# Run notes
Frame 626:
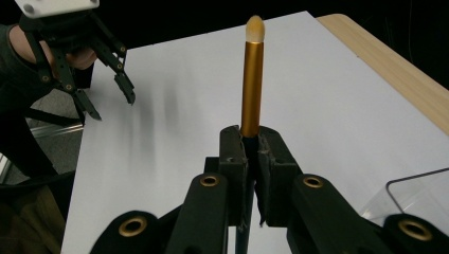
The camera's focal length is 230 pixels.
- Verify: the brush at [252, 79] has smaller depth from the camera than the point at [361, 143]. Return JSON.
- {"estimate": true}
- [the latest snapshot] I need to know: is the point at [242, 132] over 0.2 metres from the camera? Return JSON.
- {"estimate": false}
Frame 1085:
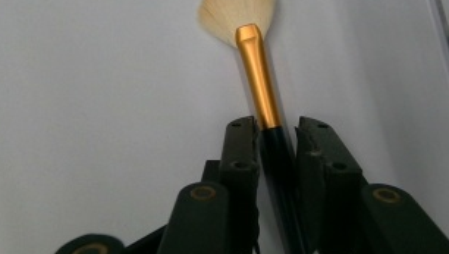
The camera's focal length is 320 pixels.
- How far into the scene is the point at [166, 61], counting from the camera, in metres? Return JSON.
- {"estimate_m": 0.113}
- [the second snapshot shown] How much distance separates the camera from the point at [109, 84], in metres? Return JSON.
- {"estimate_m": 0.114}
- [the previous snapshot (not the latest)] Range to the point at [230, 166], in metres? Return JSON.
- {"estimate_m": 0.075}
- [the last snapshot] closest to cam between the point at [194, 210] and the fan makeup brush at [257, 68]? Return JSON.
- {"estimate": "point at [194, 210]"}
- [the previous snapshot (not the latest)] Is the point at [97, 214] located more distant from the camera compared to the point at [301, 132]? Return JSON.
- {"estimate": false}
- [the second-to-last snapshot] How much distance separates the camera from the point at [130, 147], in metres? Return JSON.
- {"estimate_m": 0.349}
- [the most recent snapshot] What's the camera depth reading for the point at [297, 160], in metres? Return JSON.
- {"estimate_m": 0.091}
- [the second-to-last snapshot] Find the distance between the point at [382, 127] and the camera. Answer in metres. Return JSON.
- {"estimate_m": 0.322}
